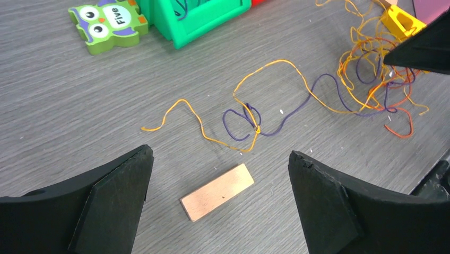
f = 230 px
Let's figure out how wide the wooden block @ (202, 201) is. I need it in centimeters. ~2.4 cm
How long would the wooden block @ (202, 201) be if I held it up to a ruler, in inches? ~2.9 in
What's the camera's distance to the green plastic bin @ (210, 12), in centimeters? ~25.7 cm
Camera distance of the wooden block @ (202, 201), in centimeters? ~22.2 cm
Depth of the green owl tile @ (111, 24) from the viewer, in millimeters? ~244 mm
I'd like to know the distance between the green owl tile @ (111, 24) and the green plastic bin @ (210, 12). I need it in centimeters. ~10.7 cm
